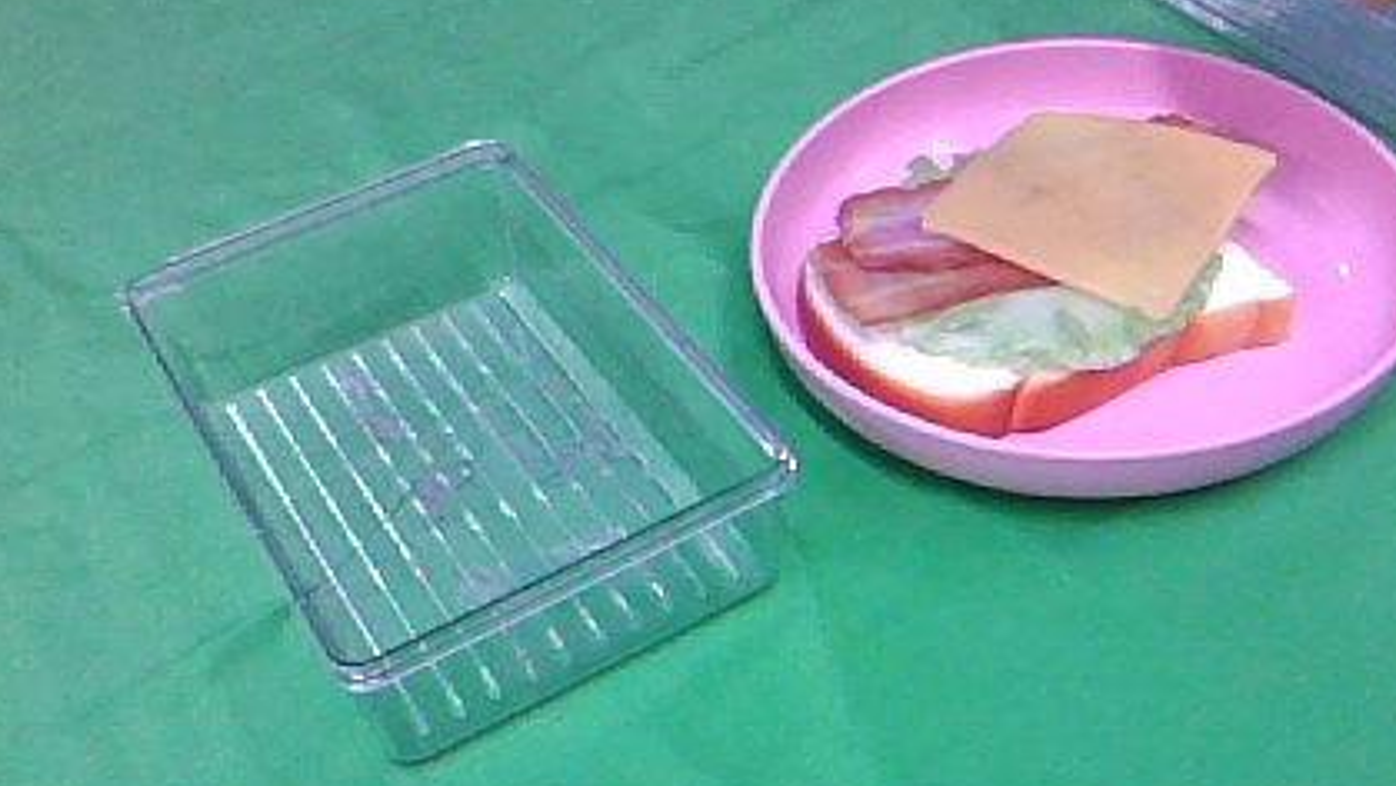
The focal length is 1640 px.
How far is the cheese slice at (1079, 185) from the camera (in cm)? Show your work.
Real size: about 8.5 cm
Edges: (983, 150), (1224, 238)
Size in the image = sqrt((1224 - 983)^2 + (238 - 150)^2) = 257 px
Depth = focal length * real size / size in the image = 1640 * 8.5 / 257 = 54.2 cm
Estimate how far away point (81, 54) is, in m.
0.69
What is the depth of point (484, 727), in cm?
44.0
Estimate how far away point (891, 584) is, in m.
0.47
